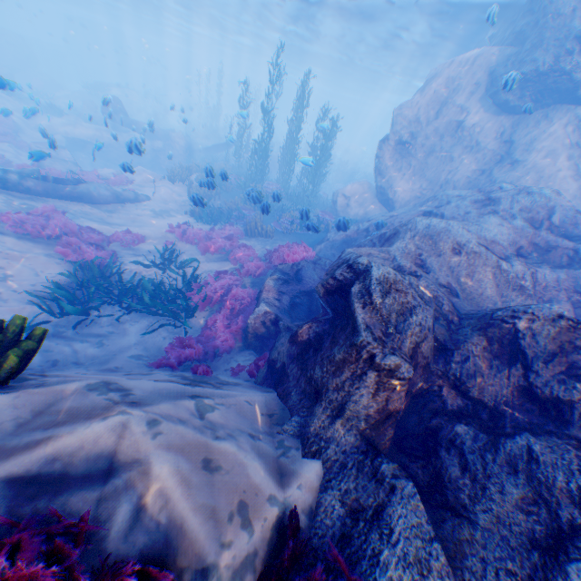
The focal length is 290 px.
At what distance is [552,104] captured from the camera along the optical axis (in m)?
12.6

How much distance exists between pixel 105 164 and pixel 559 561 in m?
32.3

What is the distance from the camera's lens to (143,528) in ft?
6.52

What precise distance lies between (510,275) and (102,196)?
52.5ft

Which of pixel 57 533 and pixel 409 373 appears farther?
pixel 409 373

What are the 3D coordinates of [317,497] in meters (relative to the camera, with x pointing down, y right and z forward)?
(2.04, 0.26, 2.86)

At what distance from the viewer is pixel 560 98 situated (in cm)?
1227

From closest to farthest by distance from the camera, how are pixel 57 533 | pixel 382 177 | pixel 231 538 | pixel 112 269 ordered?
pixel 57 533 < pixel 231 538 < pixel 112 269 < pixel 382 177

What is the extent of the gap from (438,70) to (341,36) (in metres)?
16.1

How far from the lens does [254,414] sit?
3.74m

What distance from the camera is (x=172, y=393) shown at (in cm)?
321

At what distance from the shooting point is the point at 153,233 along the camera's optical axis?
12484mm

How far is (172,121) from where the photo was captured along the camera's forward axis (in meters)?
45.1

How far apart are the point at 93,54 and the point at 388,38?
56.3 meters

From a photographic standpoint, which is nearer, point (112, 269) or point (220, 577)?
point (220, 577)

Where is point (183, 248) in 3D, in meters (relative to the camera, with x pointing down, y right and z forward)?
(-1.72, -4.36, 11.87)

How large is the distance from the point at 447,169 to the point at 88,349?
54.9ft

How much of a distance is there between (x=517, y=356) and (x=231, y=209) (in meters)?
14.7

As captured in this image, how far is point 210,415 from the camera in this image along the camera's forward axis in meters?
3.01

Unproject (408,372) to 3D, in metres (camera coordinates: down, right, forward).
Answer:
(1.04, 1.49, 3.68)

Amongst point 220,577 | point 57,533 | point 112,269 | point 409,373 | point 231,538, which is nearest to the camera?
point 57,533

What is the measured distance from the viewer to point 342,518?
2.69 m

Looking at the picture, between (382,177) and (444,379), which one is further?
(382,177)
